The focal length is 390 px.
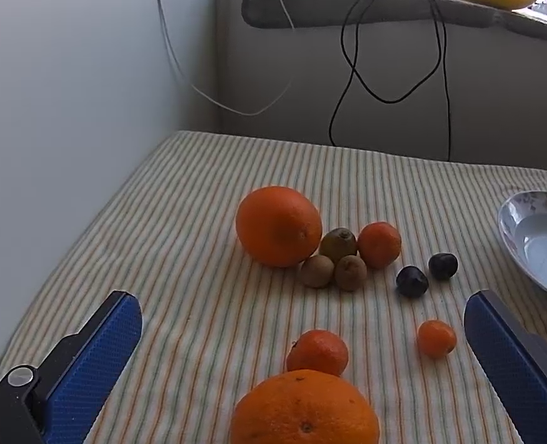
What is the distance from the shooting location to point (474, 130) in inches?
23.78

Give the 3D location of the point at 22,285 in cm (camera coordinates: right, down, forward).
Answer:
(-20.0, 5.5, 25.6)

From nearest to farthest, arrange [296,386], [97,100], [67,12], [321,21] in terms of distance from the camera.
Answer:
[296,386], [67,12], [97,100], [321,21]

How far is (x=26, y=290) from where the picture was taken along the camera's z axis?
0.857 feet

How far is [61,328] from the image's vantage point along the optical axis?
252 mm

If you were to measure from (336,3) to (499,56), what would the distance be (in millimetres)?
289

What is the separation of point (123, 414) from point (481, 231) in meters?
0.347

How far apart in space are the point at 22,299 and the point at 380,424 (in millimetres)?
274

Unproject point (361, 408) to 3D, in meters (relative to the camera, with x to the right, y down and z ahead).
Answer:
(0.041, 0.091, 0.167)

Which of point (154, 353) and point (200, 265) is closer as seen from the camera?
point (154, 353)

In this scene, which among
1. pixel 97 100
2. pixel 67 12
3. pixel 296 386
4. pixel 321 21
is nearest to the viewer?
pixel 296 386

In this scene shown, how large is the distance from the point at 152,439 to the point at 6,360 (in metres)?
0.133

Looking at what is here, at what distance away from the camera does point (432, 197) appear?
38.7 cm

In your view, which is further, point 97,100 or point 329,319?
point 97,100

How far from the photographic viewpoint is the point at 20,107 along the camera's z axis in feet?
0.749

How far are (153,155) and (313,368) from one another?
0.333 meters

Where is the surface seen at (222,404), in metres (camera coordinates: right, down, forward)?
(-0.033, 0.113, 0.216)

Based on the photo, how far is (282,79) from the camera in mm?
614

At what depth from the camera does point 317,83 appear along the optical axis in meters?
0.606

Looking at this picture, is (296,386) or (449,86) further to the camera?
(449,86)

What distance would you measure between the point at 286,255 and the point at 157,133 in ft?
0.888

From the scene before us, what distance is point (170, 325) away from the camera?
264 mm

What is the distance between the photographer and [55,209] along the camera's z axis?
293 mm
